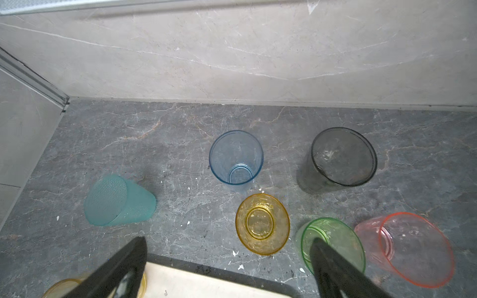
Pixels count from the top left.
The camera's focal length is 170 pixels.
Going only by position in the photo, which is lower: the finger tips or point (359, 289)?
point (359, 289)
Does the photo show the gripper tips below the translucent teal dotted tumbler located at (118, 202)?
yes
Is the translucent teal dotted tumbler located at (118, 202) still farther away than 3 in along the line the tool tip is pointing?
yes
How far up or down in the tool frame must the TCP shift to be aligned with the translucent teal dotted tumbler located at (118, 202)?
down: 4.4 in
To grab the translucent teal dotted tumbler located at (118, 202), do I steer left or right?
left
